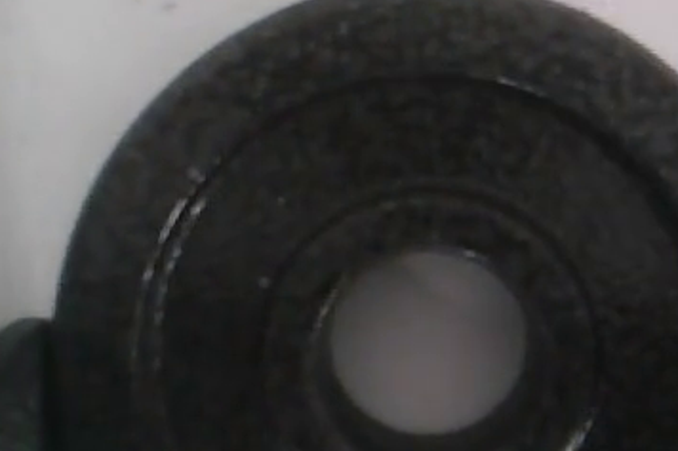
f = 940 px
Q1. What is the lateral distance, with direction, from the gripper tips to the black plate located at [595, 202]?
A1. Right 1.9 cm.

